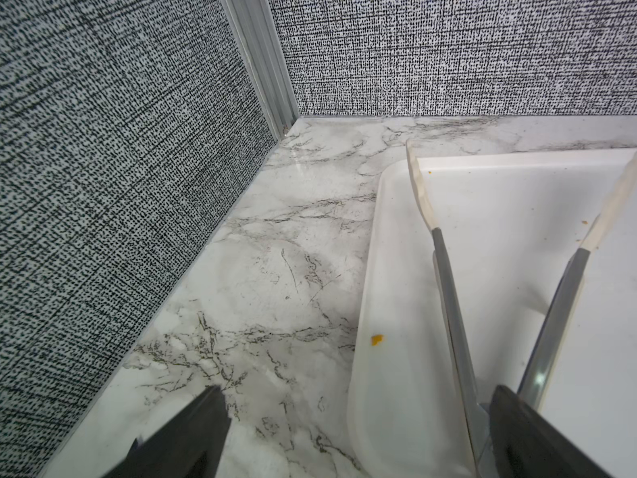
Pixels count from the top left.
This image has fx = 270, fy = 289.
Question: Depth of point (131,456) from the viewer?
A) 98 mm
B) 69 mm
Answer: B

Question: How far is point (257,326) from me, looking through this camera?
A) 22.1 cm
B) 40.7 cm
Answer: A

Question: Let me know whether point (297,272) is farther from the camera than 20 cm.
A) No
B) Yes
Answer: B

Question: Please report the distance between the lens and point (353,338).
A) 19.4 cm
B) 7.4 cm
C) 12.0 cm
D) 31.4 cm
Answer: A

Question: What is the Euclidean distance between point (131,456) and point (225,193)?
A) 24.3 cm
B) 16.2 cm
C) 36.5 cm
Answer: C

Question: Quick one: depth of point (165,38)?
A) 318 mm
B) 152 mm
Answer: A

